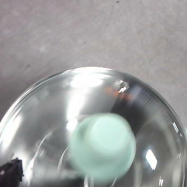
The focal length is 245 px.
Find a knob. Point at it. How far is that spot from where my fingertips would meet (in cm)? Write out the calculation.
Where the fingertips would meet: at (114, 164), depth: about 12.3 cm
Knob: at (102, 146), depth: about 15.7 cm
Ahead = object depth - fingertip depth = 15.7 - 12.3 = 3.4 cm
Right of the fingertips: about -0.7 cm
Down from the fingertips: about -0.4 cm
Total distance = sqrt(ahead^2 + right^2 + down^2) = sqrt(3.4^2 + (-0.7)^2 + (-0.4)^2) = 3.5 cm
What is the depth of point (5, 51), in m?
0.38
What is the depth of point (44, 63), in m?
0.39
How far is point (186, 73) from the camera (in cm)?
44.2
